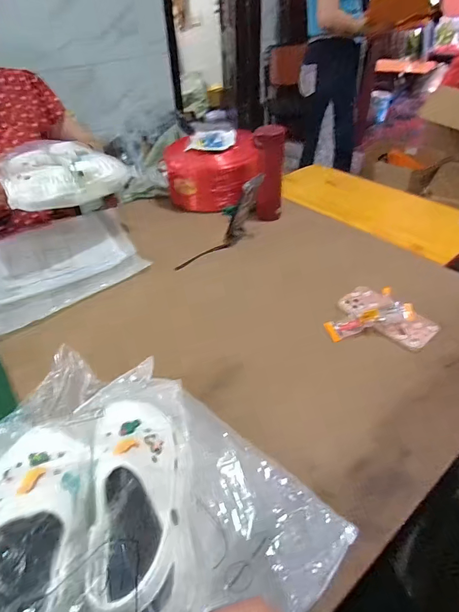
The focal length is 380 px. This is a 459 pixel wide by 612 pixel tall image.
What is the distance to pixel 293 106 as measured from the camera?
7.247 ft

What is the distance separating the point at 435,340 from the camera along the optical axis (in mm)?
621

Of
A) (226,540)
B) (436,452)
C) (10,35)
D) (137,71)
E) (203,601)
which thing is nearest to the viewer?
(203,601)

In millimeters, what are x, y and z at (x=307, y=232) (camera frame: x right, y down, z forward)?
(161, -151, 774)

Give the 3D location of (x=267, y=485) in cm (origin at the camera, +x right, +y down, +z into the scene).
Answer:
(4.6, 21.7, 45.5)

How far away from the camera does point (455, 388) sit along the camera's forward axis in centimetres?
55.9

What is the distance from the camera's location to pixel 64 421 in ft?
1.473

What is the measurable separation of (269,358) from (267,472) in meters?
0.179

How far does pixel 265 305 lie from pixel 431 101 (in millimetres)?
1867

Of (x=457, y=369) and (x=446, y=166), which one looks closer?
(x=457, y=369)

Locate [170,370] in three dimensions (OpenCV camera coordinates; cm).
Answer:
(-9.1, 10.0, 58.5)

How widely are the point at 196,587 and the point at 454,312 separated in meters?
0.591

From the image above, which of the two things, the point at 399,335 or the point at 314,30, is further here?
the point at 314,30

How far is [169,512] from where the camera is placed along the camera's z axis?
376 mm

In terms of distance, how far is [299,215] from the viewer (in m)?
0.864

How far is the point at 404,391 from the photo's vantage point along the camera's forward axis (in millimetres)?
557

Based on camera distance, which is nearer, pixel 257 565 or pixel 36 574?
pixel 36 574

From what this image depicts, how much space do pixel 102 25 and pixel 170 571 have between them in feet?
8.003

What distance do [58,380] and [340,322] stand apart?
1.543ft

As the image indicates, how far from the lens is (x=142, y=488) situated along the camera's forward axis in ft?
1.208

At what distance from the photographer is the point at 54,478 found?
390 mm

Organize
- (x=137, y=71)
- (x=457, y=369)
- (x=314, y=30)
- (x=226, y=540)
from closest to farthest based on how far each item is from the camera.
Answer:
(x=226, y=540)
(x=457, y=369)
(x=314, y=30)
(x=137, y=71)

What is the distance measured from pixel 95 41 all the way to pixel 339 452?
2.335 meters
